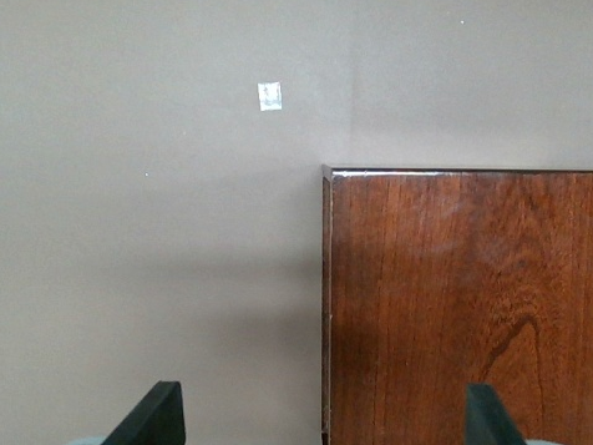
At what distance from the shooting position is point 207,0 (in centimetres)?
53.5

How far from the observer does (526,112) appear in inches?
21.67

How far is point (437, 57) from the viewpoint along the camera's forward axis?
0.543 meters

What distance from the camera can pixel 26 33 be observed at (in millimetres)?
541

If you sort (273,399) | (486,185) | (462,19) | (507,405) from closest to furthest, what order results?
(486,185) → (507,405) → (462,19) → (273,399)

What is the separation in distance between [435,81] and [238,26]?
0.740 feet

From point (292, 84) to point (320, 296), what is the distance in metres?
0.246

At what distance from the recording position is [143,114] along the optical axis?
0.551 metres

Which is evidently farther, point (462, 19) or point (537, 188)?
point (462, 19)

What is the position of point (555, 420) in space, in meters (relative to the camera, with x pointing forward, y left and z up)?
(0.377, -0.214, -0.164)

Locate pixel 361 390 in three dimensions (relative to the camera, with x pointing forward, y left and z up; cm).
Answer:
(37.3, -5.2, -13.3)

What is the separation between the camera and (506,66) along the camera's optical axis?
0.543 meters

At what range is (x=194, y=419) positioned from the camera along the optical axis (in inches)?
23.51

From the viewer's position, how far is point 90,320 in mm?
582

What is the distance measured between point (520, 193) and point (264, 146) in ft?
0.962

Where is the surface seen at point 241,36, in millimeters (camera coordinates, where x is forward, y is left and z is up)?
(540, 60, 201)

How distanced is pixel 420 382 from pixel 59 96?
0.479 metres

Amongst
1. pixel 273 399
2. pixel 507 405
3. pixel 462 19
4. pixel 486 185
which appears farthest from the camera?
pixel 273 399

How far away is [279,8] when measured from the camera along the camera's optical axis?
53.6 centimetres

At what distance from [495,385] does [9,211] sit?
0.544m

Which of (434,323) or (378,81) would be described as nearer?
(434,323)

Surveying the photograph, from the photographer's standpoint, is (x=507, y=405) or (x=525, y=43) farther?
(x=525, y=43)

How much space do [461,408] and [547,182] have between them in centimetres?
19.0
